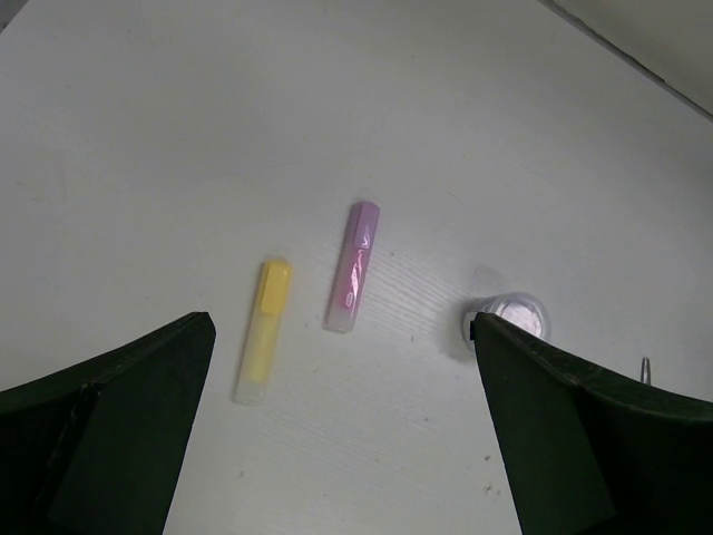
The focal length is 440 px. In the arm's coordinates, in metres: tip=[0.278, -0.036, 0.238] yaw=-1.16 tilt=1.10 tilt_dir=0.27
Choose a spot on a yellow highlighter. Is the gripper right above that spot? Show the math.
Yellow highlighter: pixel (264, 328)
Going straight down, the gripper lands at: (281, 343)
Offset right in the picture ≈ -0.014 m
Offset up in the picture ≈ 0.013 m
Picture right, in the arm's axes = (cos(yaw), sin(yaw)) = (cos(-1.16), sin(-1.16)) = (0.399, -0.917)
Picture up, in the arm's axes = (-sin(yaw), cos(yaw)) = (0.917, 0.399)
Move = offset right * picture right + offset up * picture up = -0.014 * (0.399, -0.917) + 0.013 * (0.917, 0.399) = (0.006, 0.018) m
New position = tip + move = (0.278, -0.036) + (0.006, 0.018) = (0.284, -0.018) m
Distance to move = sqrt(0.006^2 + 0.018^2) = 0.019 m
Lined up (within 0.02 m)? 0.019 < 0.02, so yes
